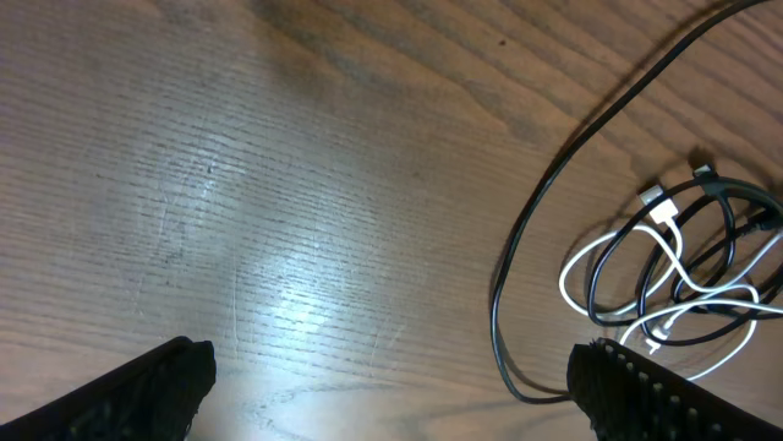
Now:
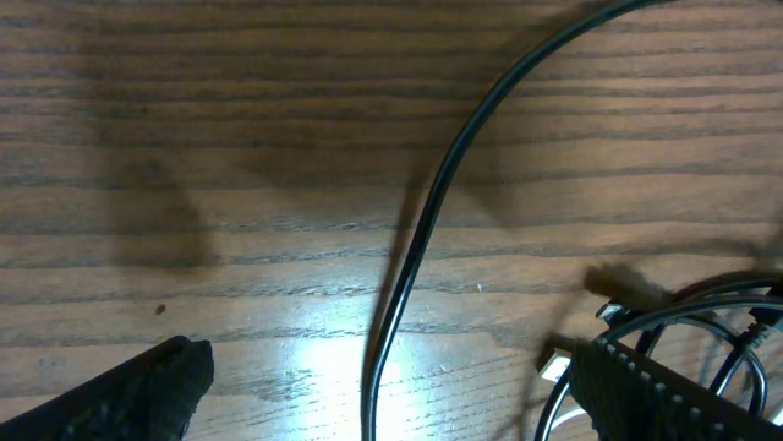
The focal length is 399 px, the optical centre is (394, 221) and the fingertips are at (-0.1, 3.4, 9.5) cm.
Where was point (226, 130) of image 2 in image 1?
out of view
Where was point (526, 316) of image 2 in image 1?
[652, 157]
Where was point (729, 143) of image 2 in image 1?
out of view
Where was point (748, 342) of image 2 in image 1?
[738, 234]
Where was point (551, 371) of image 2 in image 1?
[646, 197]
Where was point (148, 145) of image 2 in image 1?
out of view
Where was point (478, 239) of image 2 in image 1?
[662, 95]
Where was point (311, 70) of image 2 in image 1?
out of view
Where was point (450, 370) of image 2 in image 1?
[601, 169]
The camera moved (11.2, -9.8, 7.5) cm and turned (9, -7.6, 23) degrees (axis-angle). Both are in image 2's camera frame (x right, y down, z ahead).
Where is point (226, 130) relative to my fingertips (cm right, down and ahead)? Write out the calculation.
Same point in image 1: out of view, so can't triangulate
Depth: about 10.7 cm
Right of the camera = (x - centre x) * depth / focal length = (226 - 394) * 10.7 / 399 = -4.5 cm
Down from the camera = (y - centre y) * depth / focal length = (130 - 221) * 10.7 / 399 = -2.4 cm
From the fingertips = (right, down, depth) - fingertips = (-4.5, -2.4, 10.7) - (-0.1, 3.4, 9.5) = (-4.4, -5.8, 1.2) cm
Between the fingers? no
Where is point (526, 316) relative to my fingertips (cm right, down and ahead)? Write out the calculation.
Same point in image 1: (652, 157)
Lens distortion: small
Without the rotation = (652, 157) rotated by (-9, 7.6, -23) degrees = (685, 104)
Disparity in y = 104 - 316 = -212 px
Pixels from centre = 104 - 221 = -117 px
Depth = (focal length * move down - pixels from centre * move ahead) / disparity = (399 * (-9.8) - (-117) * 7.5) / (-212) = (-3910.2 - (-877.5)) / (-212) = -3032.7 / (-212) = 14.3 cm
Right of the camera = (x - centre x) * depth / focal length = (526 - 394) * 14.3 / 399 = 4.7 cm
Down from the camera = (y - centre y) * depth / focal length = (316 - 221) * 14.3 / 399 = 3.4 cm
From the fingertips = (right, down, depth) - fingertips = (4.7, 3.4, 14.3) - (-0.1, 3.4, 9.5) = (4.8, 0.0, 4.8) cm
Between the fingers? no
